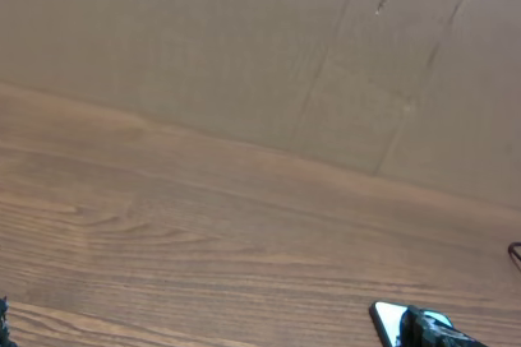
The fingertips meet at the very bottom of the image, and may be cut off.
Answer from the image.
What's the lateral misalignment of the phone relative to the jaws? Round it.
16cm to the right
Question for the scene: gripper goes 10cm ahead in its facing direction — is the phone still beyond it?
yes
